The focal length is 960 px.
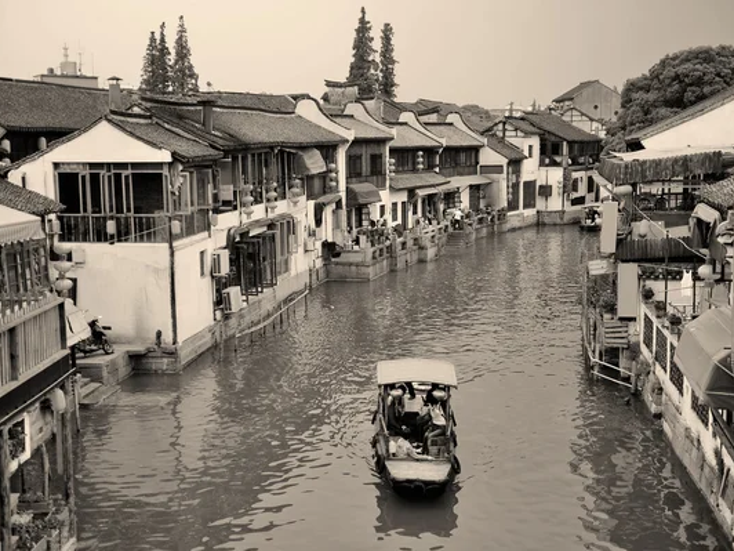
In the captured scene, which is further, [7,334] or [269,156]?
[269,156]

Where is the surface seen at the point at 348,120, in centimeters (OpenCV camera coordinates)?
(-104, -864, 5380)

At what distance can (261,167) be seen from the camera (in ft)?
123

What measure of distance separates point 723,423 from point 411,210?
4543 cm

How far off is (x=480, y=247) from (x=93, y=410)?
120ft

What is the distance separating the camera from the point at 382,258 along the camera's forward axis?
46650 mm

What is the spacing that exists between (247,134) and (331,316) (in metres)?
7.62

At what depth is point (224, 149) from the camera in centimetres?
3287

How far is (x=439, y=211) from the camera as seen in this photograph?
6267 cm

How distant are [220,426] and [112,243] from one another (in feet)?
24.0

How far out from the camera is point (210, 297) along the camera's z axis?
30387 millimetres

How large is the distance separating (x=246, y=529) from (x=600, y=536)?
629 centimetres

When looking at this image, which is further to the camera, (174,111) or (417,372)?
(174,111)

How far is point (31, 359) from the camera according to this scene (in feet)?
43.1

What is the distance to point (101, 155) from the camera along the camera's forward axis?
2729 centimetres

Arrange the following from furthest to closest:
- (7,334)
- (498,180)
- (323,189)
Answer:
(498,180), (323,189), (7,334)

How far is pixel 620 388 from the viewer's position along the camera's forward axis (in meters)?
25.4

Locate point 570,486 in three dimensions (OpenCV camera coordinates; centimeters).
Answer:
(406, 421, 1914)

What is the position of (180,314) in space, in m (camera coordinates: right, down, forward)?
(-5.38, 1.11, 27.77)

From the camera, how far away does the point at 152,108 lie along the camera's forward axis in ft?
107

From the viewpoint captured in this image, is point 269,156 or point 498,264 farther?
point 498,264

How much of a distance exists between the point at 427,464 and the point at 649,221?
11.5m

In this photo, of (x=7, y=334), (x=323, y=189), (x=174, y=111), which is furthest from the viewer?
(x=323, y=189)
